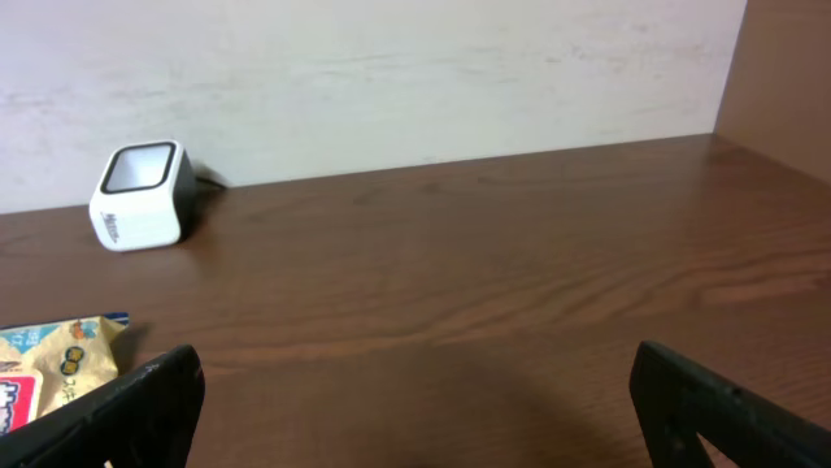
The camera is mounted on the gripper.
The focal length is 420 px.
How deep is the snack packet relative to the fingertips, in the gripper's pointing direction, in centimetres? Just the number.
14.4
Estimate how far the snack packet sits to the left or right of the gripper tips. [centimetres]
23.7 left
